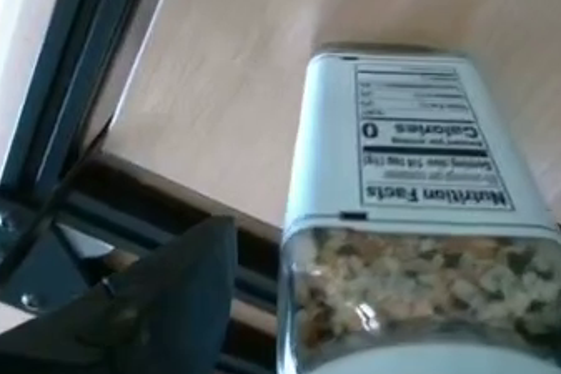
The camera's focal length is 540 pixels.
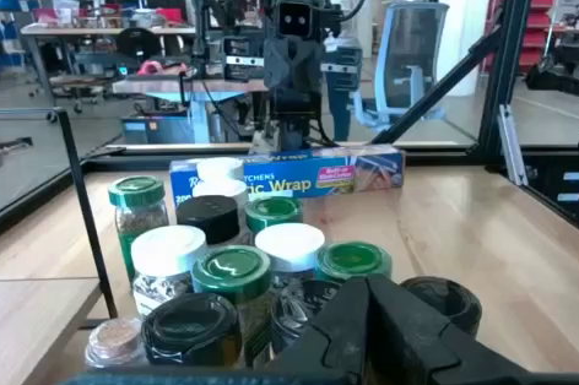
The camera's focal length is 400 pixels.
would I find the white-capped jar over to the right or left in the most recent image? left
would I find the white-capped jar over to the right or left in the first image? right
